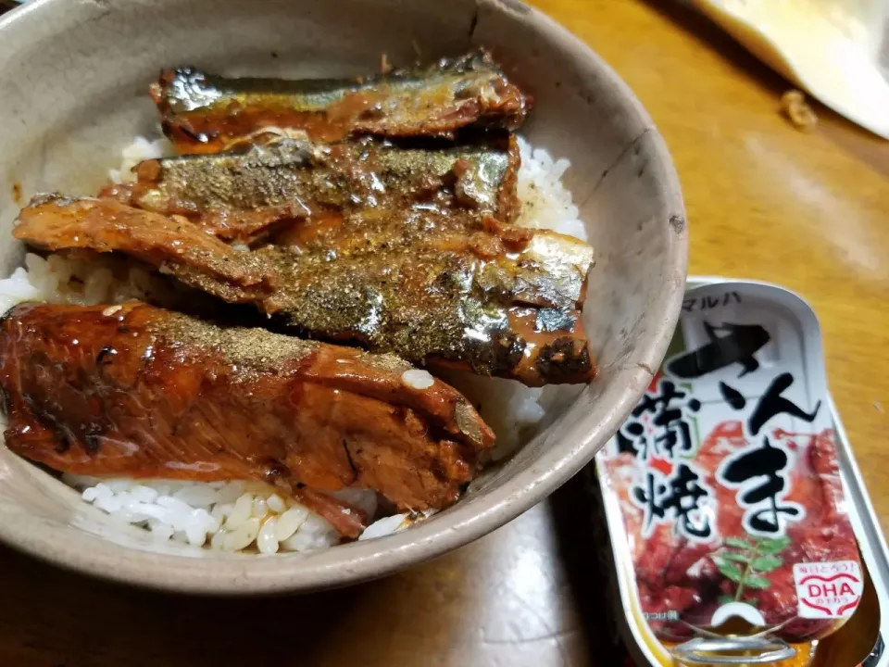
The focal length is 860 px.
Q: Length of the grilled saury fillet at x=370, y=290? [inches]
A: 3.9 inches.
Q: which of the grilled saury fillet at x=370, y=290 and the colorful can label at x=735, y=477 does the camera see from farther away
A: The colorful can label.
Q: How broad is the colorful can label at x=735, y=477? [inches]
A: 2.0 inches.
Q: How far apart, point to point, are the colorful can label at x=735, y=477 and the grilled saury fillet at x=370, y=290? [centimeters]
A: 9.6 centimeters.
